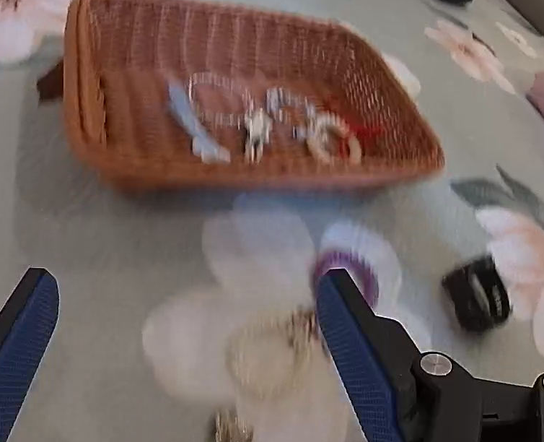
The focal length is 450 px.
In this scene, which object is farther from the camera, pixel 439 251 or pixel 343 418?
pixel 439 251

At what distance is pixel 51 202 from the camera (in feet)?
0.807

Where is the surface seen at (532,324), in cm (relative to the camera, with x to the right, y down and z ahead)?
(24.3, 10.2, 35.4)

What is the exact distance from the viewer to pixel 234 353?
0.243 meters

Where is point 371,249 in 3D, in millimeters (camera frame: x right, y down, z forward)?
(75, 22, 328)

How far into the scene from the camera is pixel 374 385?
0.084m

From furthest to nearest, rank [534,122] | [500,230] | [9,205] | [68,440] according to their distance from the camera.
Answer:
[534,122] > [500,230] > [9,205] > [68,440]

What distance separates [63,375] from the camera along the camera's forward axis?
0.647ft

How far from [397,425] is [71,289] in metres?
0.199

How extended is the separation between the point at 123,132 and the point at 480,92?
1.733 feet

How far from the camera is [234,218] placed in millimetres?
295

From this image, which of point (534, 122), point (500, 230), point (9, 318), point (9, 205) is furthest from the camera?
point (534, 122)

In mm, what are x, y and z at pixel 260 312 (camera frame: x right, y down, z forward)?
(-6, 55, 264)

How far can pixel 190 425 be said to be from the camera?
21.1 centimetres

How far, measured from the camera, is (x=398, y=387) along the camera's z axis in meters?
0.077

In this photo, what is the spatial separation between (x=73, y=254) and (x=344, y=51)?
0.305m

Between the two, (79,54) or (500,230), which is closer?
(79,54)

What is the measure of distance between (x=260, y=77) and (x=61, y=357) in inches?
11.09

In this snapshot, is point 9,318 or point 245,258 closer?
point 9,318

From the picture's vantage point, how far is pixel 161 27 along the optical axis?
32.3cm

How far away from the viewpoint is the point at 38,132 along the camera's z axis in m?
0.268

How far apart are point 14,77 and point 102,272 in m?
0.175
